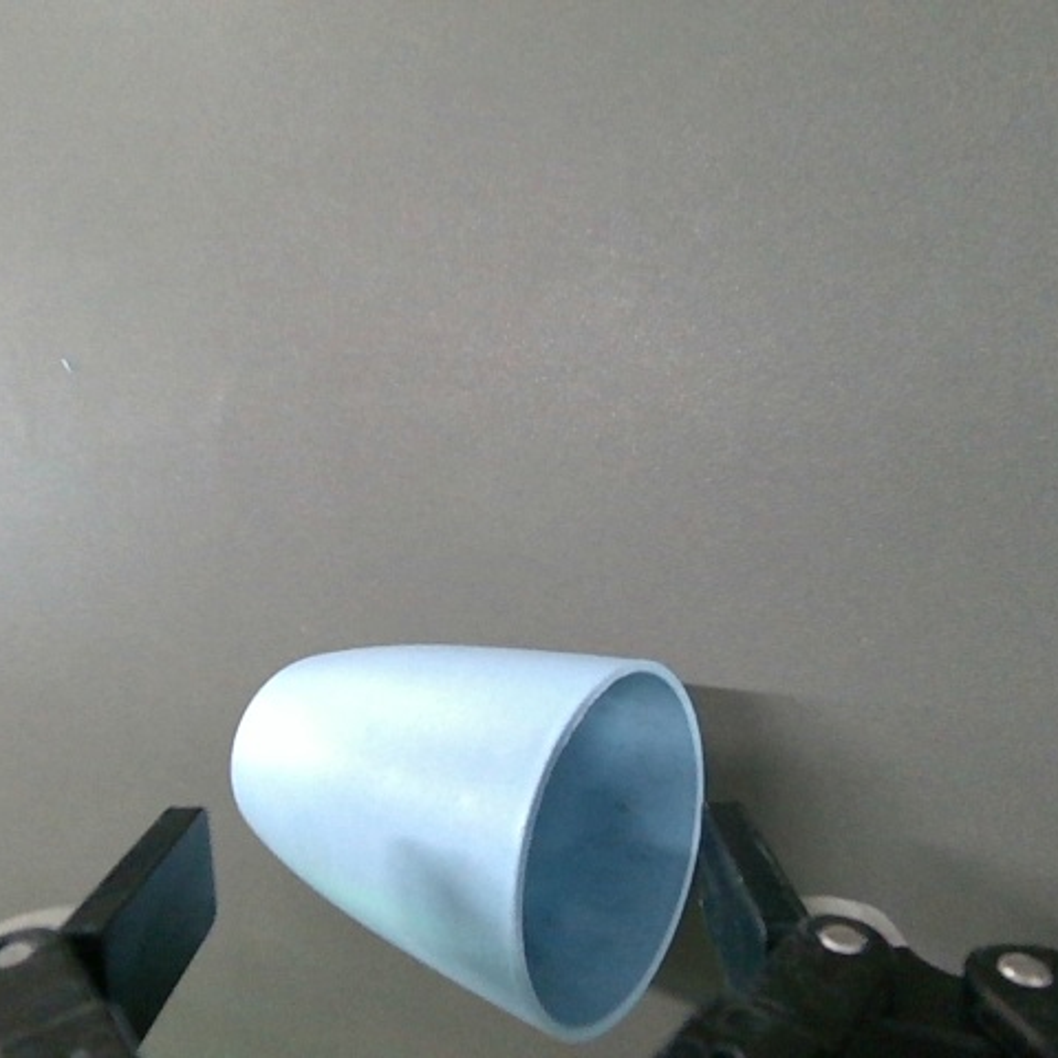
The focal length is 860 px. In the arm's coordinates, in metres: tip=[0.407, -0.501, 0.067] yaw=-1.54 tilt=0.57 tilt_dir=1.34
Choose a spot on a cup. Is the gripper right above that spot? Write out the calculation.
Cup: pixel (463, 827)
Spot straight below the gripper: (460, 861)
Gap right in the image: about 0.002 m
Gap up in the image: about 0.007 m
Image right, in the arm's axes = (cos(yaw), sin(yaw)) = (cos(-1.54), sin(-1.54)) = (0.031, -1.000)
Image up, in the arm's axes = (-sin(yaw), cos(yaw)) = (1.000, 0.031)
Move = gap right * image right + gap up * image up = 0.002 * (0.031, -1.000) + 0.007 * (1.000, 0.031) = (0.007, -0.002) m
New position = tip + move = (0.407, -0.501) + (0.007, -0.002) = (0.414, -0.503) m
Length of the move = sqrt(0.007^2 + (-0.002)^2) = 0.007 m
Lined up (within 0.02 m)? 0.007 < 0.02, so yes
